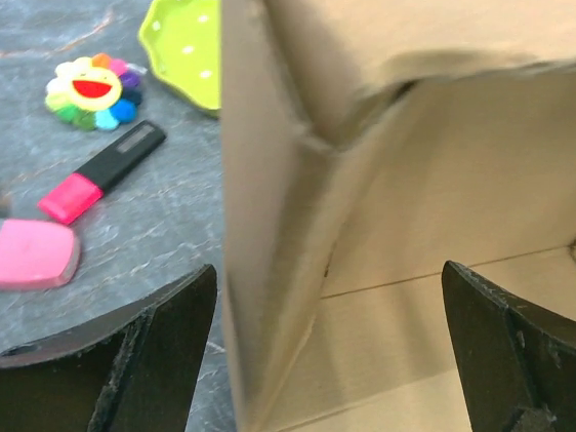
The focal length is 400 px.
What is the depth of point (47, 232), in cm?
26.1
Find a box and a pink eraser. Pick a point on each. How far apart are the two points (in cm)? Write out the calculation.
Box: pixel (428, 155), depth ≈ 16.3 cm
Pink eraser: pixel (39, 250), depth ≈ 25.5 cm
Difference in the image plane ≈ 23.1 cm
Depth difference = 25.5 - 16.3 = 9.2 cm
Total distance = √(difference in the image plane² + depth difference²) = √(23.1² + 9.2²) = 24.9 cm
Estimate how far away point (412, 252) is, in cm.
23.5
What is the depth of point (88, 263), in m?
0.277
